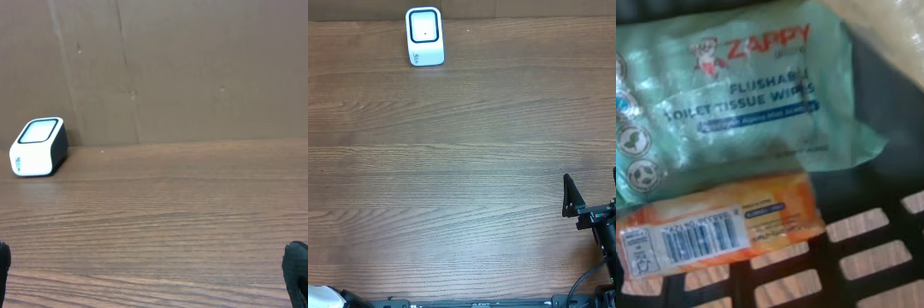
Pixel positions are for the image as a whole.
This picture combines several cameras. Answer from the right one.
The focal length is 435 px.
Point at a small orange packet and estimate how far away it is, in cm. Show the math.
Pixel: (715, 230)
Edge pixels: (617, 252), (815, 202)
Size in pixels = sqrt((815 - 617)^2 + (252 - 202)^2) = 204 px
True size: about 7.4 cm
Depth = focal length * true size / size in pixels = 435 * 7.4 / 204 = 15.8 cm
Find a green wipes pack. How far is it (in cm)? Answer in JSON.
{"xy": [714, 95], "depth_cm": 17.0}
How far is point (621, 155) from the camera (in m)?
0.179
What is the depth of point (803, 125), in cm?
17.6
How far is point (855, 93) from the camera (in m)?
0.195
